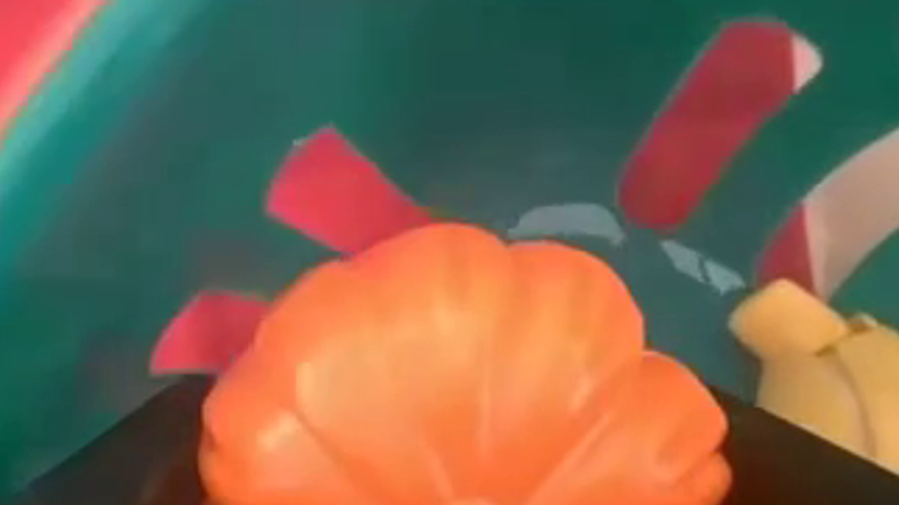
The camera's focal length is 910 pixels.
If the camera image were mistakenly flipped horizontally, would the yellow banana appear to the right or left of the gripper?
1. right 2. left
2.
Turned a quarter turn clockwise, would the orange pumpkin sit above the yellow banana in the picture?
1. yes 2. no
1.
If this photo were converted to a disparity image with closer points shown lighter, which would be darker, the orange pumpkin or the yellow banana?
1. the yellow banana 2. the orange pumpkin
1.
Which statement about distance from the camera is true: the yellow banana is nearer or the orange pumpkin is nearer?
1. the orange pumpkin is nearer 2. the yellow banana is nearer
1.
